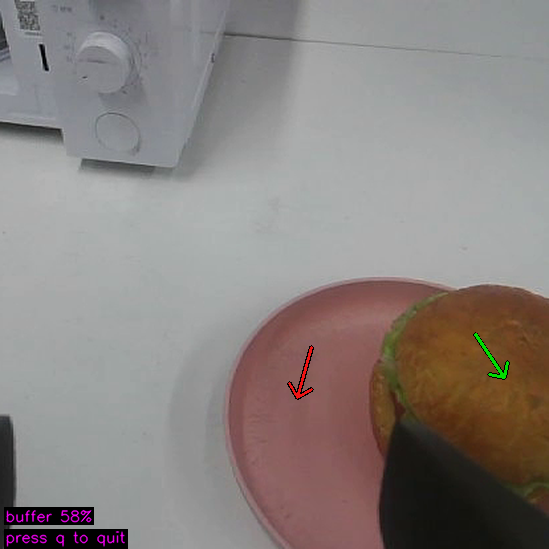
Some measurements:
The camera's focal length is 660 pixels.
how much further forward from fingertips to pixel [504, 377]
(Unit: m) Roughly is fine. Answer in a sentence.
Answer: In the pointing direction, the distance still to close between the jaws and pixel [504, 377] is 0.15 metres.
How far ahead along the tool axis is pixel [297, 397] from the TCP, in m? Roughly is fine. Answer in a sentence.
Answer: Looking down the gripper's axis, the fingertips are behind pixel [297, 397] by 0.24 metres.
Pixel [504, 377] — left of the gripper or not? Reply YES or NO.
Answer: NO
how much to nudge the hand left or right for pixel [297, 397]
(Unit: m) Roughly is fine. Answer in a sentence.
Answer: In the left-right direction, pixel [297, 397] is displaced from the claw by 0.06 metres right.
